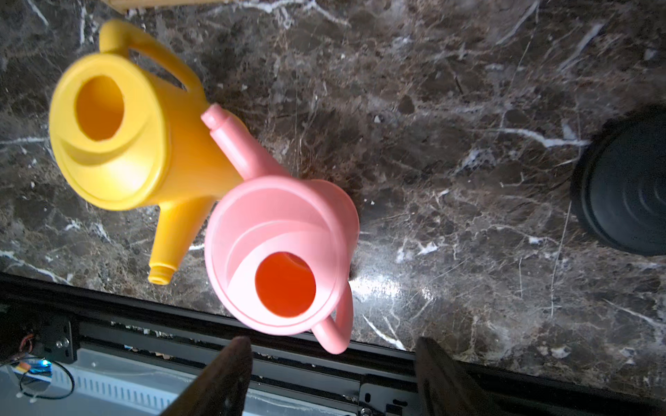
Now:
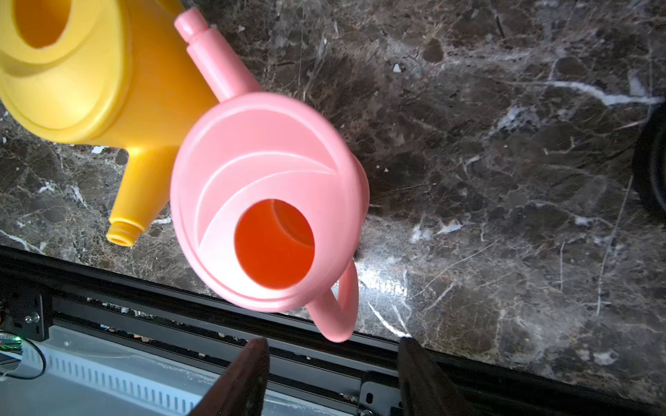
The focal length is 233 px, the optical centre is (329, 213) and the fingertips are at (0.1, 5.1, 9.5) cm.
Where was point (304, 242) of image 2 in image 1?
[306, 276]
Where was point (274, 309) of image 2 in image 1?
[287, 333]
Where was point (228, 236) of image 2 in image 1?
[250, 279]
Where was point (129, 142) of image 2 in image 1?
[163, 201]
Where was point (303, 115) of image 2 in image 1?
[304, 191]
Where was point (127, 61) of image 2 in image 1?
[168, 150]
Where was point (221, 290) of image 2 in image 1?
[247, 320]
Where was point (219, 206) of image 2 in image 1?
[243, 257]
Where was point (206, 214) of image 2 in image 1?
[234, 263]
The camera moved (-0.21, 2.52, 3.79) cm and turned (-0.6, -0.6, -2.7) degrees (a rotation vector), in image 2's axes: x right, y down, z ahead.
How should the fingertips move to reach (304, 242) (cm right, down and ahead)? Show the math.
Same point in image 1: (306, 276)
Lens distortion: small, but non-square pixels can throw off triangulation
Estimated depth ≈ 13.4 cm
Right of the camera ≈ -1.5 cm
Down from the camera ≈ 1.5 cm
From the fingertips = (right, down, depth) - fingertips = (-1.5, 1.5, 13.4) - (0.1, 5.1, 9.5) = (-1.6, -3.6, 3.9) cm
Would closing now pinch that exact spot? no
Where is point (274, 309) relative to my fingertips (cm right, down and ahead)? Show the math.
Same point in image 1: (287, 333)
Lens distortion: small, but non-square pixels can throw off triangulation
Estimated depth ≈ 10.5 cm
Right of the camera ≈ -2.5 cm
Down from the camera ≈ 4.0 cm
From the fingertips = (right, down, depth) - fingertips = (-2.5, 4.0, 10.5) - (0.1, 5.1, 9.5) = (-2.6, -1.1, 1.0) cm
Would closing now pinch that exact spot? maybe
